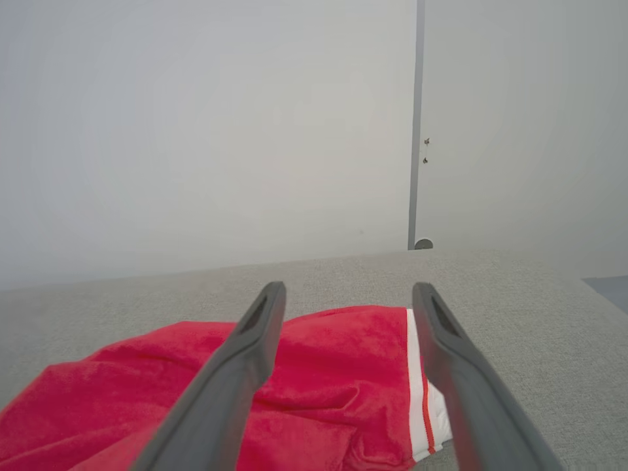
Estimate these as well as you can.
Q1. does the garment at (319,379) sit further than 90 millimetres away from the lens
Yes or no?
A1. yes

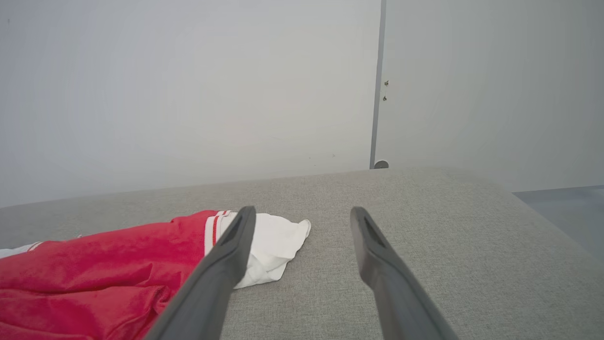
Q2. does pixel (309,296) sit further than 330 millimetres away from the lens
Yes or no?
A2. no

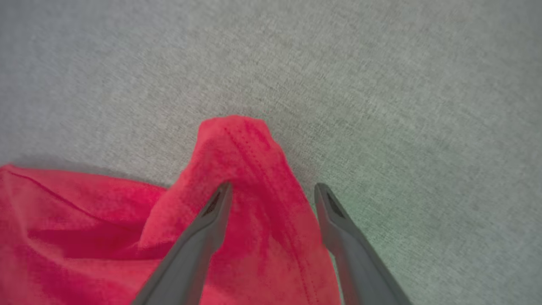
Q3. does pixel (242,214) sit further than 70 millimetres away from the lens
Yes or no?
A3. yes

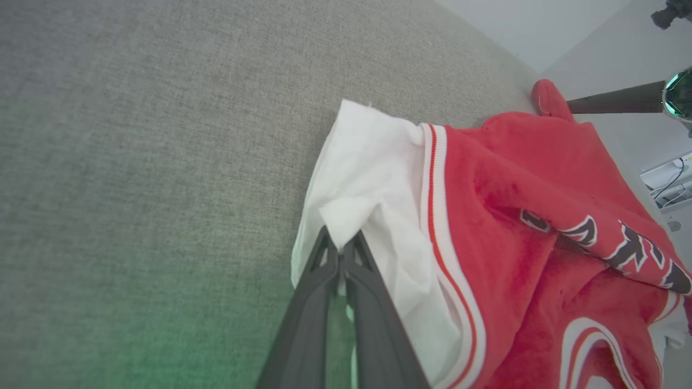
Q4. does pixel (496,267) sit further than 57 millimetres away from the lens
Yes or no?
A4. yes

